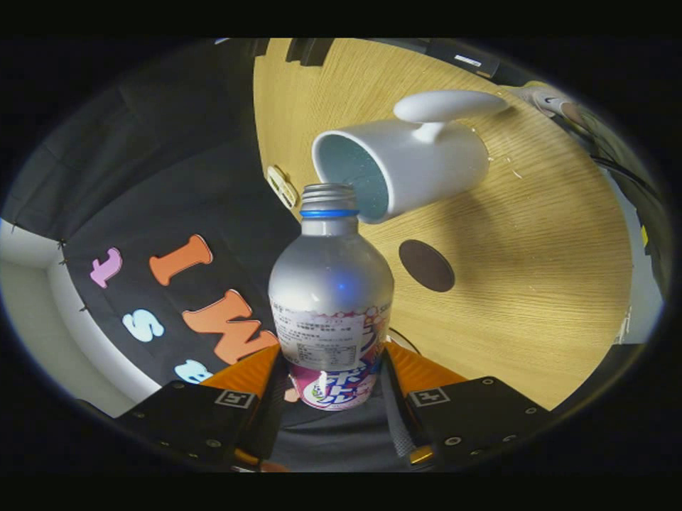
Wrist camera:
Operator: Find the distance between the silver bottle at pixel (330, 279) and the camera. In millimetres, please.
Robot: About 91 millimetres.
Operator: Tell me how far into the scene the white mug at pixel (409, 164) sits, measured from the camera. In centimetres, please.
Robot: About 8.7 centimetres.
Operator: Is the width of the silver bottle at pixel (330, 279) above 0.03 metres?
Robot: Yes.
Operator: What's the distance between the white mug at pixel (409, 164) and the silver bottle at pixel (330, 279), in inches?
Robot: About 2.6 inches.
